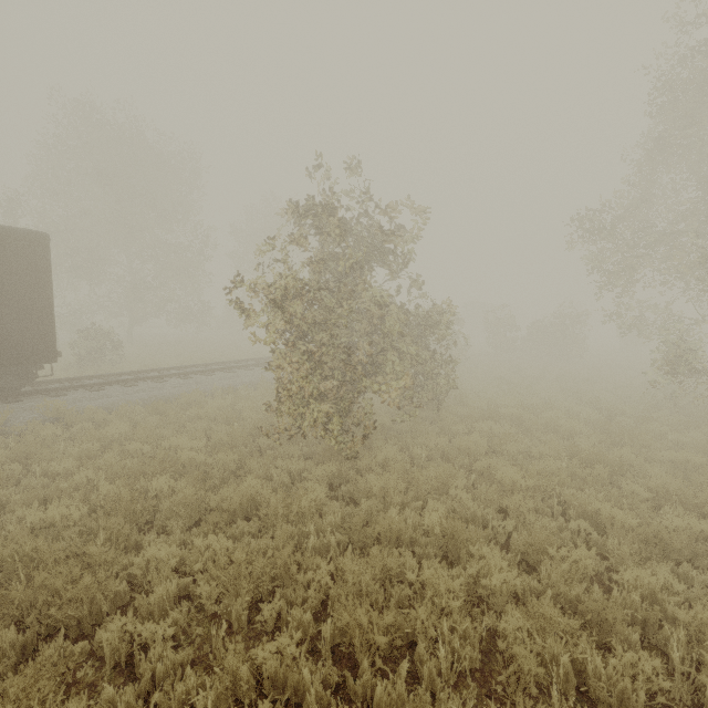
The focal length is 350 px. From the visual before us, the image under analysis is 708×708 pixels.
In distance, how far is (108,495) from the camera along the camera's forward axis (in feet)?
19.5

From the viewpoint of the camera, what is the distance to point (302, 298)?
7.39m

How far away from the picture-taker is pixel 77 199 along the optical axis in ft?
75.3

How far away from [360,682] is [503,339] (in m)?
26.5

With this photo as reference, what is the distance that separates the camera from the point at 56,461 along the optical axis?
24.0 feet

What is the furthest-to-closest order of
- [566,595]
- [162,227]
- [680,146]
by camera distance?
1. [162,227]
2. [680,146]
3. [566,595]

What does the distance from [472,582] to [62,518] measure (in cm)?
589

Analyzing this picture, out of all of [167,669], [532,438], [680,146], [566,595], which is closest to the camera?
[167,669]

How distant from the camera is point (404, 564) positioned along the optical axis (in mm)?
4754

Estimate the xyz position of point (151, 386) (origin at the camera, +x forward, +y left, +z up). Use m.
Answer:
(12.91, 7.40, -1.19)

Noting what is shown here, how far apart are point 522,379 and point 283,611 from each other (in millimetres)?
16308

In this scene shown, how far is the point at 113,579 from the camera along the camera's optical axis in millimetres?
4207

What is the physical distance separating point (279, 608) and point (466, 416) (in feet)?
28.8

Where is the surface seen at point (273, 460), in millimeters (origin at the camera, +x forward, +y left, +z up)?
(7602, 1722, -2292)

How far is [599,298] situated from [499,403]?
7606mm

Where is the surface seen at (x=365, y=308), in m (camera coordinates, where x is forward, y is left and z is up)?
(8.46, -0.28, 1.10)

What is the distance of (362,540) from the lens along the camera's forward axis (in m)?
5.30

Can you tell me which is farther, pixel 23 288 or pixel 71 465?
pixel 23 288

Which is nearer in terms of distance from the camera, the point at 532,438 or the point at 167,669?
the point at 167,669

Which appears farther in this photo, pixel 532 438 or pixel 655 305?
pixel 655 305

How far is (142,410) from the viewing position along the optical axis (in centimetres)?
1101

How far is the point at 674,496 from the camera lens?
6457 mm

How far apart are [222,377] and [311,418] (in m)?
9.36
